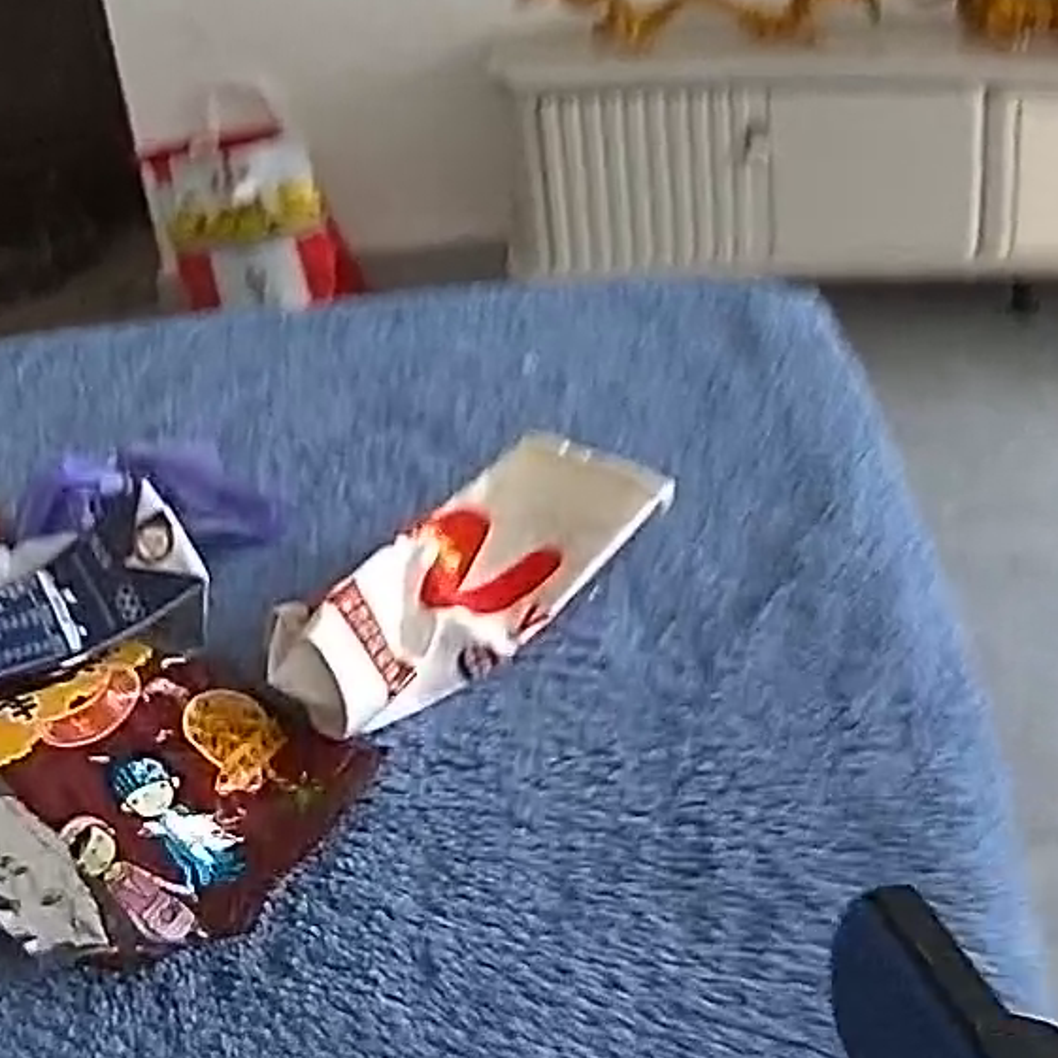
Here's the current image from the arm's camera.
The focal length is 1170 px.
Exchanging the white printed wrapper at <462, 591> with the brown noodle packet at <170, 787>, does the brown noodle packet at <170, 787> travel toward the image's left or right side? right
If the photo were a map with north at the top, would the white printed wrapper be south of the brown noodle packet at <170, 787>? no
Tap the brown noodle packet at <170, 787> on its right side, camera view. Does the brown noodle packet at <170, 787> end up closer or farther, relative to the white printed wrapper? farther
